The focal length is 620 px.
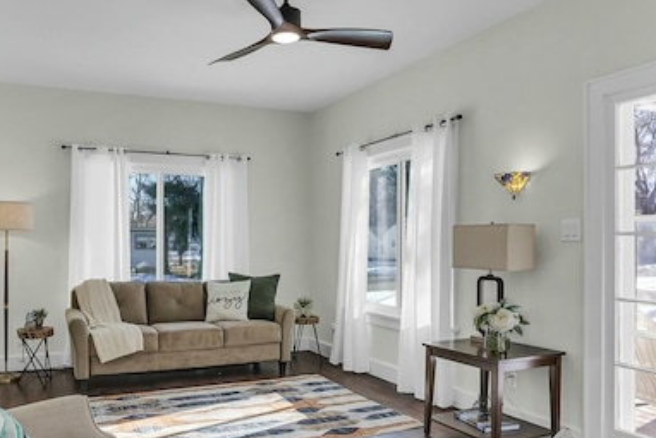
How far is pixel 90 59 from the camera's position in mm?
4949

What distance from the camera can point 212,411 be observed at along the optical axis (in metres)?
4.39

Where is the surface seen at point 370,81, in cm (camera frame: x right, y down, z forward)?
(37, -128, 587)

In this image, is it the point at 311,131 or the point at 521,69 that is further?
the point at 311,131

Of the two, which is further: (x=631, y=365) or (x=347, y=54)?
(x=347, y=54)

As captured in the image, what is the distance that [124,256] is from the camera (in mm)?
6032

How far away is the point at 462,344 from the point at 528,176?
117 centimetres

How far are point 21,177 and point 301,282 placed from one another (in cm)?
320

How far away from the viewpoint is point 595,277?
12.2 feet

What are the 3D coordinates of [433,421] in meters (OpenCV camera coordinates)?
(0.66, 1.30, 4.04)

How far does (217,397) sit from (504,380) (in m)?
2.12

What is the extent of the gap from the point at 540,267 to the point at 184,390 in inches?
113

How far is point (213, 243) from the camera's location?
6510 mm

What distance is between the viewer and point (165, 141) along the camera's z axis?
6345 mm

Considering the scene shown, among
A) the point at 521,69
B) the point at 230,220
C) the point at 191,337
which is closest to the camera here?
the point at 521,69

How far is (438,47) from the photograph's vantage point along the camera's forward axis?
4943 millimetres

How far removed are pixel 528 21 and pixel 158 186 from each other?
3883 millimetres

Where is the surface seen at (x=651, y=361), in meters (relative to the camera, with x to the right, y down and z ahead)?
(1.71, 0.76, 3.51)

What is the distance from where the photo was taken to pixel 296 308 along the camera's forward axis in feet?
20.9

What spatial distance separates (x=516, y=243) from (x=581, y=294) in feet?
1.52

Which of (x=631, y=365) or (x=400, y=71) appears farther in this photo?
(x=400, y=71)

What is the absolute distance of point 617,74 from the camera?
3.63 m

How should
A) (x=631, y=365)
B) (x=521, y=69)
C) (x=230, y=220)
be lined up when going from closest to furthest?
(x=631, y=365), (x=521, y=69), (x=230, y=220)
